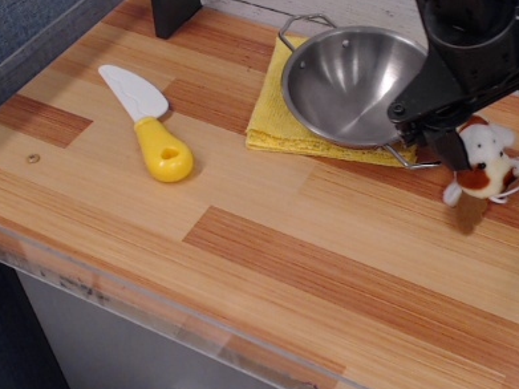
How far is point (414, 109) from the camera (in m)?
0.394
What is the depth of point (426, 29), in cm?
40.3
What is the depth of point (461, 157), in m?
0.429
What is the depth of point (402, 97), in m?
0.400
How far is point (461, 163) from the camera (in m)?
0.435
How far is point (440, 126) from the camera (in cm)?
40.3
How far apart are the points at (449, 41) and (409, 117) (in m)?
0.053
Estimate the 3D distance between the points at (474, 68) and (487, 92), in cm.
2.1
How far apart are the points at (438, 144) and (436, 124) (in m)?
0.011
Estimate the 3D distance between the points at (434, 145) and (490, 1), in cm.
9.4
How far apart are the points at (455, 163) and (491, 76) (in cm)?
6.4
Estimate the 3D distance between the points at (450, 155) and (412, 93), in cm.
4.5
